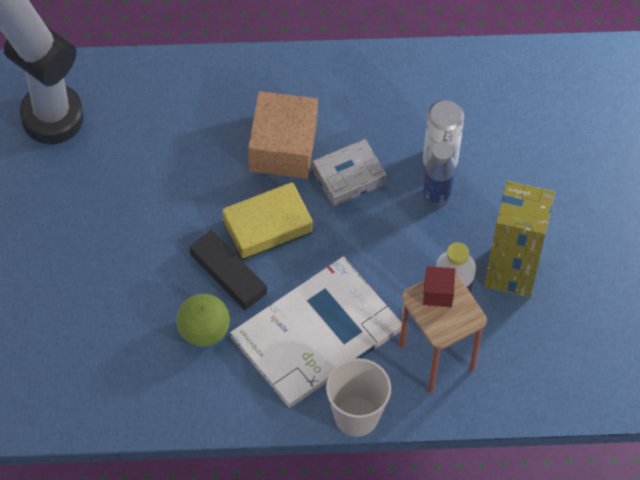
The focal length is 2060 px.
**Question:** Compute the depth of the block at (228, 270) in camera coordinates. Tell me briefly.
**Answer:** Around 3.00 m.

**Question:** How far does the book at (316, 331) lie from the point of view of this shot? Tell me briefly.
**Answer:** Approximately 2.97 m.

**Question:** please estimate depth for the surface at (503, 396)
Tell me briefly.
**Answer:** Maybe 2.94 m.

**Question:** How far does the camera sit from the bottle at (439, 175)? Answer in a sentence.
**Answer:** It's roughly 3.00 m from the lens.

